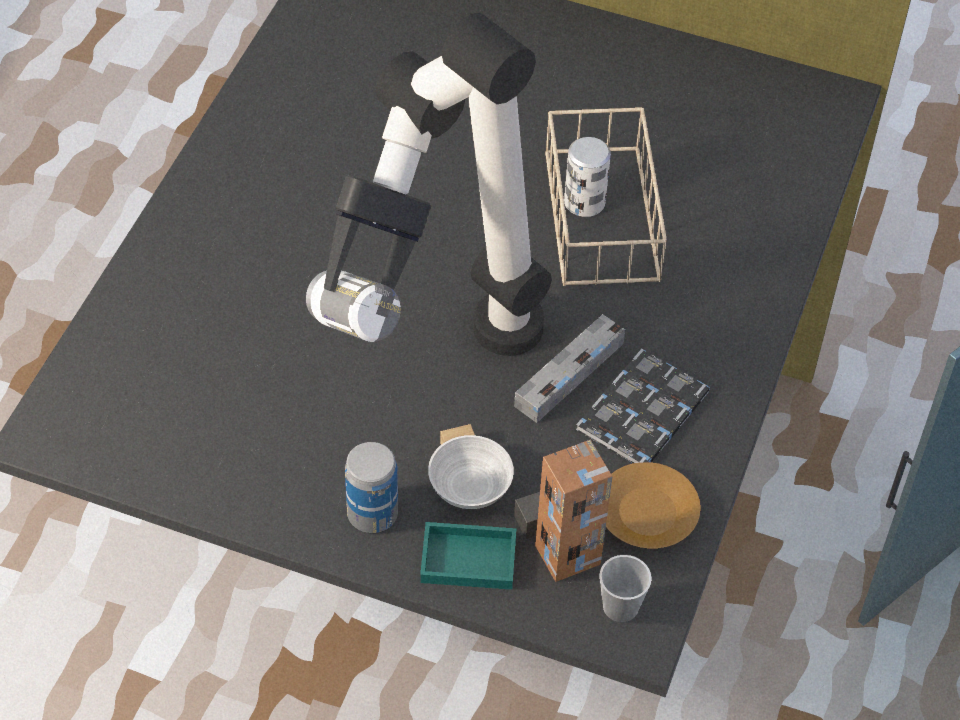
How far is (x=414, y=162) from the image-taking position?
2.666 metres

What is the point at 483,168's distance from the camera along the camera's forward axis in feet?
8.880

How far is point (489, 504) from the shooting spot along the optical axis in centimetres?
282.7

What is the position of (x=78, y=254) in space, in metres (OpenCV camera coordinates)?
(-0.843, -0.221, 4.223)

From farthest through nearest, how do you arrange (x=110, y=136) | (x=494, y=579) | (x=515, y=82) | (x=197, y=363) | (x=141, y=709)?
(x=110, y=136) → (x=141, y=709) → (x=197, y=363) → (x=494, y=579) → (x=515, y=82)

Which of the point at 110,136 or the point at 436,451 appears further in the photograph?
the point at 110,136

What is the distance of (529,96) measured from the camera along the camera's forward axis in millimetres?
3367

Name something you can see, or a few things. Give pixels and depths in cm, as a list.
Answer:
- cup (623,586): 277.2 cm
- jar (371,487): 274.2 cm

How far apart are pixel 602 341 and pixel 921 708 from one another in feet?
3.565

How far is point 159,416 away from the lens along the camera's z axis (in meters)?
2.948

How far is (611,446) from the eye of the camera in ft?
9.599

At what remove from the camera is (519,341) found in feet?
9.865

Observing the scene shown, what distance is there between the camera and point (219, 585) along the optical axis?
3.741 meters

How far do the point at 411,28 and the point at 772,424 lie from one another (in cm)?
112.5

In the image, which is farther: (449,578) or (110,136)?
(110,136)

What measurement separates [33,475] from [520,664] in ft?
3.669

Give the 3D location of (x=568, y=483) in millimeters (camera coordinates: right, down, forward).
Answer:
(116, 161, 2627)

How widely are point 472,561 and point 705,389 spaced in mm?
456
